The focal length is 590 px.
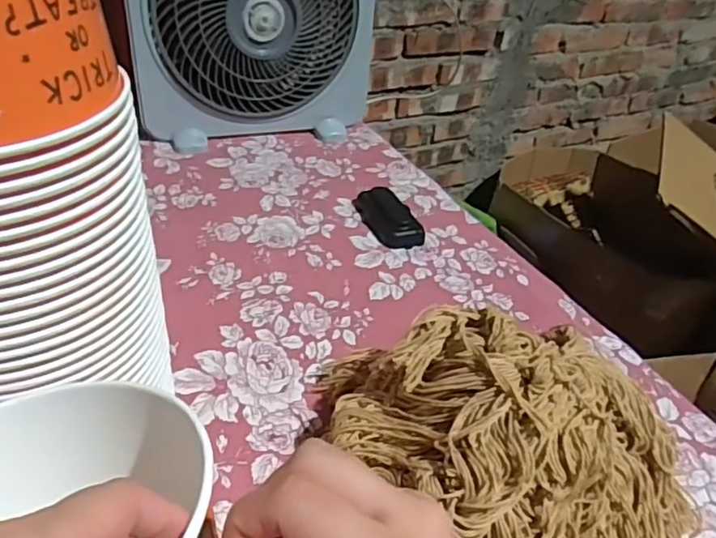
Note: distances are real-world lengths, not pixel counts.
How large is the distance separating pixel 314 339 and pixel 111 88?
297mm

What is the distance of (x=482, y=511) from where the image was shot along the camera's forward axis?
33.6cm

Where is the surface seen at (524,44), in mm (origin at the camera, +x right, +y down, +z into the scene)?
(375, -504, 1328)

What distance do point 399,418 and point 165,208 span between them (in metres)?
0.42

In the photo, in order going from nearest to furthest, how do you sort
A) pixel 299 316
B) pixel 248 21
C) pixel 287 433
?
1. pixel 287 433
2. pixel 299 316
3. pixel 248 21

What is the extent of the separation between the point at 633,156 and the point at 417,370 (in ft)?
4.34

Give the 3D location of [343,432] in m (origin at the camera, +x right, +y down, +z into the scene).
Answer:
(-0.010, 0.109, 0.395)

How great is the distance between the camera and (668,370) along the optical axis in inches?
37.69

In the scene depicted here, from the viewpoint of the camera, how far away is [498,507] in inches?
13.27

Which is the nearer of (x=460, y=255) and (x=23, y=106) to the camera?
(x=23, y=106)

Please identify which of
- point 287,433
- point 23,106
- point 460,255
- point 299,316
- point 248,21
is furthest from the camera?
point 248,21

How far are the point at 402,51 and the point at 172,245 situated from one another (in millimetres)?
753

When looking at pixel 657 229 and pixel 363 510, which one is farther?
pixel 657 229

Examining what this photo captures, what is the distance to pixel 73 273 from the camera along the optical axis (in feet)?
1.15

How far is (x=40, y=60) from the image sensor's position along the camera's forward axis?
0.842ft

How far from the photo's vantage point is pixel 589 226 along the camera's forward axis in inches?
62.45

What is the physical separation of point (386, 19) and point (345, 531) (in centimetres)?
109.3

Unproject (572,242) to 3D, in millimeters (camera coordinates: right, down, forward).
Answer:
(432, -53, 1189)

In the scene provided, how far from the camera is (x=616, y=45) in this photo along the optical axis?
1.50 meters

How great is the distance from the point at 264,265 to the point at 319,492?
0.42 meters

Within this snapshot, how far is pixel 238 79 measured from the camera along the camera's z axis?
78.4cm

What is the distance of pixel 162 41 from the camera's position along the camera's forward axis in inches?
28.96

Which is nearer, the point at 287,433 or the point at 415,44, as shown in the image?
the point at 287,433
